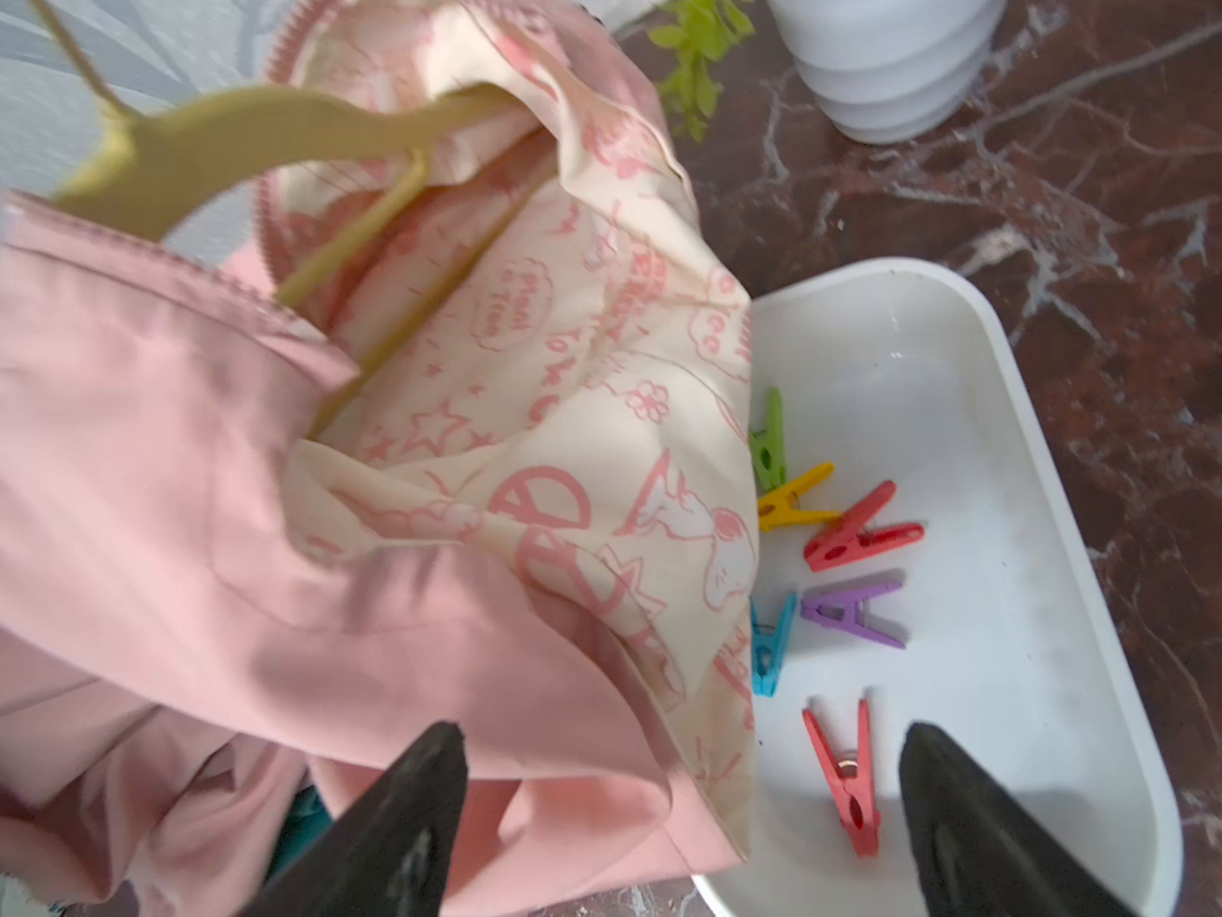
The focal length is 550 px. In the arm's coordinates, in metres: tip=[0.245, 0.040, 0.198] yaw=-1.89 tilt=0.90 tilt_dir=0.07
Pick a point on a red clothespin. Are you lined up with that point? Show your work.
Red clothespin: at (849, 773)
Where the gripper would land if it went straight down: (859, 683)
Offset right in the picture: about -0.008 m
Offset up in the picture: about -0.035 m
Picture right, in the arm's axes = (cos(yaw), sin(yaw)) = (cos(-1.89), sin(-1.89)) = (-0.314, -0.949)
Picture up, in the arm's axes = (-sin(yaw), cos(yaw)) = (0.949, -0.314)
Move = offset right * picture right + offset up * picture up = -0.008 * (-0.314, -0.949) + (-0.035) * (0.949, -0.314) = (-0.031, 0.019) m
Target = tip + move = (0.245, 0.040) + (-0.031, 0.019) = (0.214, 0.059) m
Length of the move = sqrt((-0.031)^2 + 0.019^2) = 0.036 m
Lined up (within 0.02 m)? 0.036 >= 0.02, so no
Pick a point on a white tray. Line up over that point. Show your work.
White tray: at (881, 345)
Where the gripper would land if it went straight down: (859, 683)
Offset right in the picture: about 0.029 m
Offset up in the picture: about 0.156 m
Picture right, in the arm's axes = (cos(yaw), sin(yaw)) = (cos(-1.89), sin(-1.89)) = (-0.314, -0.949)
Picture up, in the arm's axes = (-sin(yaw), cos(yaw)) = (0.949, -0.314)
Move = offset right * picture right + offset up * picture up = 0.029 * (-0.314, -0.949) + 0.156 * (0.949, -0.314) = (0.139, -0.077) m
Target = tip + move = (0.245, 0.040) + (0.139, -0.077) = (0.384, -0.037) m
Length of the move = sqrt(0.139^2 + (-0.077)^2) = 0.159 m
Lined up to begin with (within 0.02 m)? 0.159 >= 0.02, so no
